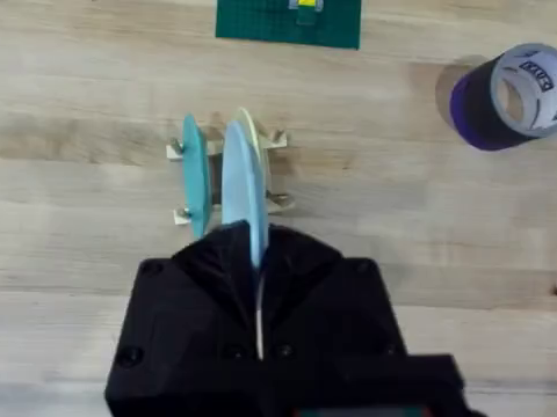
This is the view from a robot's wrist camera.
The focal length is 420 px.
Q: Can you tell me whether point (63, 194) or the purple tape roll seen at (515, 94) is closer to the camera?
A: Point (63, 194).
Q: Find the depth of point (518, 139).
A: 17.2in.
Q: The small wooden dish rack seen at (276, 140) closer than 33in to the lens?
A: Yes.
Q: Calculate the distance from the small wooden dish rack seen at (276, 140) to the purple tape roll seen at (515, 94).
A: 11.1in.
